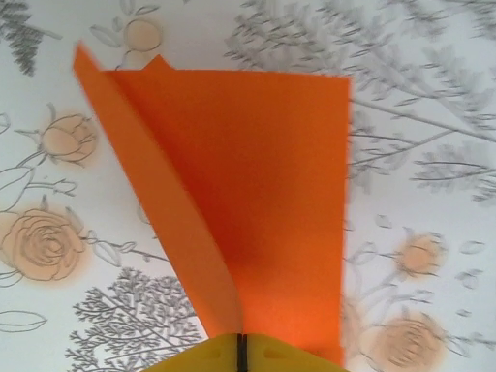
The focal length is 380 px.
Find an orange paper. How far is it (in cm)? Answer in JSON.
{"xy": [232, 156], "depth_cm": 13.2}
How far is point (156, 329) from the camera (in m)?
0.144
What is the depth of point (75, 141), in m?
0.134
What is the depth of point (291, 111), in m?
0.130
